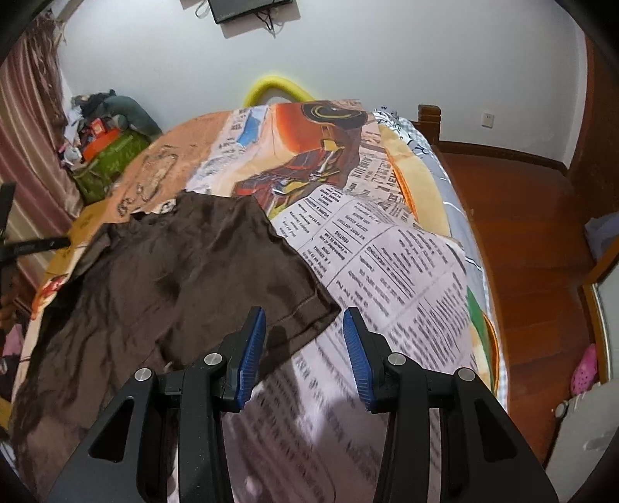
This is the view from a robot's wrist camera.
Looking at this photo, is pixel (459, 110) or pixel (472, 163) farther from where the picture was taken? Answer: Pixel (472, 163).
what depth is pixel (259, 62) at
I need it in inches. Roughly is fine. Answer: Around 37 inches.
Depth reading at pixel (204, 269)? I need it in inches. Roughly is fine. Answer: Around 7 inches.
